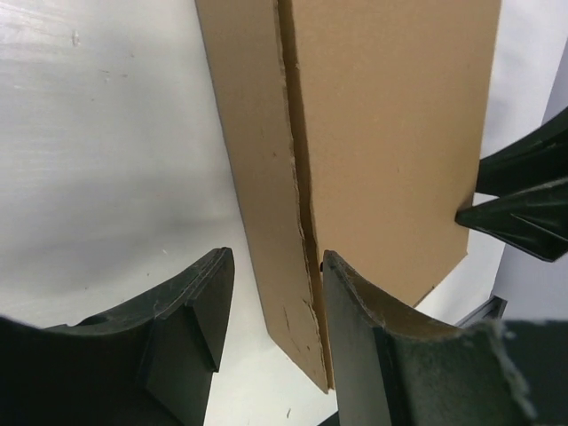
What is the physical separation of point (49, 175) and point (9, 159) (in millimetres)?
13

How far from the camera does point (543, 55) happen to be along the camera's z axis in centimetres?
47.3

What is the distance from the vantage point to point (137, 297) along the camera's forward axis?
90mm

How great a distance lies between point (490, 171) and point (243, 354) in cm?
24.2

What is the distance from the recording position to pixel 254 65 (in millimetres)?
135

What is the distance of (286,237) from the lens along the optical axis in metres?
0.169

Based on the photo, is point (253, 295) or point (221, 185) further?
point (253, 295)

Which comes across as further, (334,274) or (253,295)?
(253,295)

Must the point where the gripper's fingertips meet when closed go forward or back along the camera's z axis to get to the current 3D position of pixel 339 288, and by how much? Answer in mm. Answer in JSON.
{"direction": "back", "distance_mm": 48}

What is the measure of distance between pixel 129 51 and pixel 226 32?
4.1 cm

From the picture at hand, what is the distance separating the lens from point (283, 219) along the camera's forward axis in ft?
0.539

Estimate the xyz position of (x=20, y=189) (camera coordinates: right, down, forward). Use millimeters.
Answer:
(-102, -10, 131)

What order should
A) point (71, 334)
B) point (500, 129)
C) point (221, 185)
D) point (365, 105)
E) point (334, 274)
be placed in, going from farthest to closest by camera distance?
point (500, 129) → point (221, 185) → point (365, 105) → point (334, 274) → point (71, 334)

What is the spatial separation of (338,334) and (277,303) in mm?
124

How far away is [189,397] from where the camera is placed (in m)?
0.085

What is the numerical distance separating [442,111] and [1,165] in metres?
0.214

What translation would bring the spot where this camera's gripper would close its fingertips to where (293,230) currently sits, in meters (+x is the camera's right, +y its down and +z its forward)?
(0.007, -0.010, 0.010)

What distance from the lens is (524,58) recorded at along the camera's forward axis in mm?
428

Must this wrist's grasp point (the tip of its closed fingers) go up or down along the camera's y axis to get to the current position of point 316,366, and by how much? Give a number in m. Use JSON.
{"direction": "down", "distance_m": 0.071}

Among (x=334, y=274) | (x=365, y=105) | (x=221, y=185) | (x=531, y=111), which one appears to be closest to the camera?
(x=334, y=274)

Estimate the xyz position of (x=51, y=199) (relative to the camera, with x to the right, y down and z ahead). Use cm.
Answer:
(-9.6, -0.7, 13.9)

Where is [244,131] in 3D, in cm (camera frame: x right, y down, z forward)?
(-2.0, -3.9, 16.2)

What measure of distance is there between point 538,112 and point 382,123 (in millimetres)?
511

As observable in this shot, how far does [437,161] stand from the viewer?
216mm

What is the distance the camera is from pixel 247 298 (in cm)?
22.7

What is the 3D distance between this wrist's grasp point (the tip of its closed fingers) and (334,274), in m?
0.043

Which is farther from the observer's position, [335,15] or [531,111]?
[531,111]
